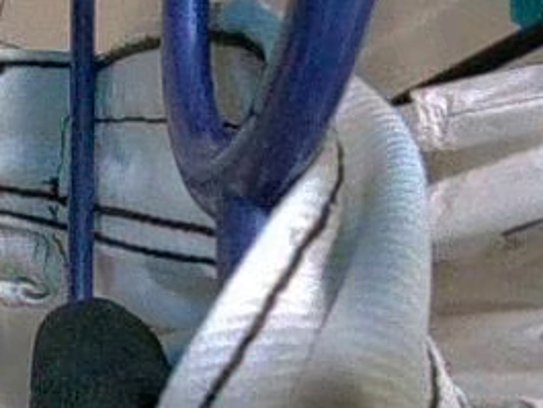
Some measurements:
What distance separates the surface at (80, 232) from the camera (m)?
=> About 0.132 m.
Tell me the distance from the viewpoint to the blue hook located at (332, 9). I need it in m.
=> About 0.059 m.
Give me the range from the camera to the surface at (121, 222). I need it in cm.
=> About 12.8 cm.
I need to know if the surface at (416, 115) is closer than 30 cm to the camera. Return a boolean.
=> False
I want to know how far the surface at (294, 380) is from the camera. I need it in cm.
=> About 6.5 cm.
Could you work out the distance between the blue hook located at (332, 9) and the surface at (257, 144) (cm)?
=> About 1.2 cm.
